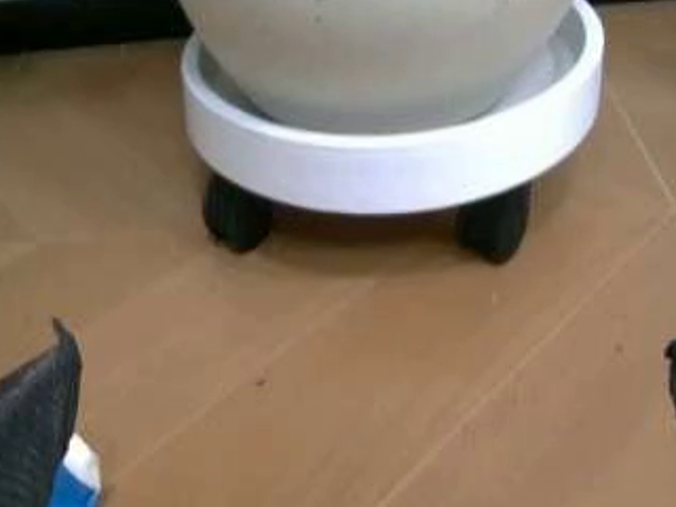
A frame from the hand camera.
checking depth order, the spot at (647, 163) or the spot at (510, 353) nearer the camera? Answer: the spot at (510, 353)
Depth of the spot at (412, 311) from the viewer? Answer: 55.9 cm
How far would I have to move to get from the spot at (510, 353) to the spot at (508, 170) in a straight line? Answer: 10.9 cm
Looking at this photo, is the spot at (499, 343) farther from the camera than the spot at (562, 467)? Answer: yes
